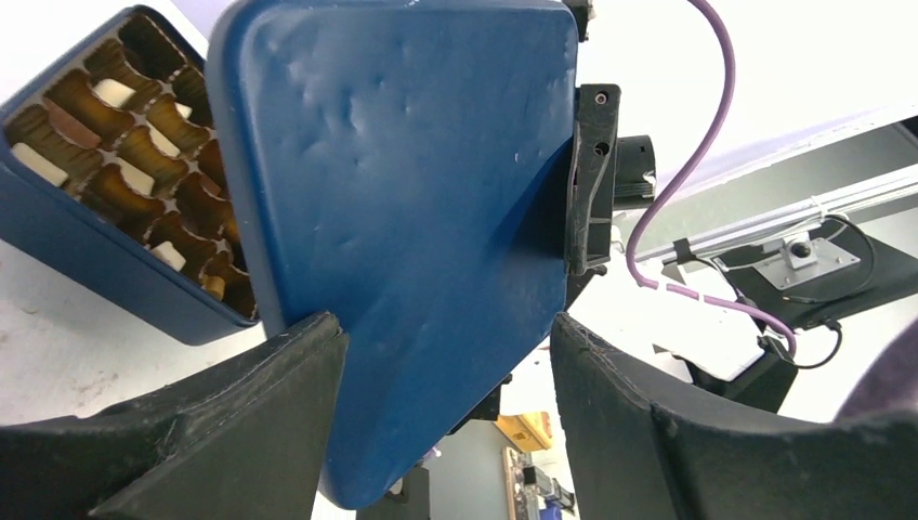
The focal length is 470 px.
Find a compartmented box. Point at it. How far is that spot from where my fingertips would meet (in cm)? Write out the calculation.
Where the fingertips would meet: at (440, 319), depth ≈ 14.9 cm
Compartmented box: at (116, 205), depth ≈ 29.5 cm
Ahead = object depth - fingertip depth = 29.5 - 14.9 = 14.6 cm
Right of the fingertips ≈ -21.1 cm
Down from the fingertips ≈ -5.5 cm
Straight-line distance = √(ahead² + right² + down²) = √(14.6² + (-21.1)² + (-5.5)²) = 26.2 cm
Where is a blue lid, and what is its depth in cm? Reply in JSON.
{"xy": [393, 103], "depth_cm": 14.6}
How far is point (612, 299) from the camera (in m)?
0.40
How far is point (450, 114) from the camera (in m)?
0.17
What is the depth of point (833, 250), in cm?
70.5
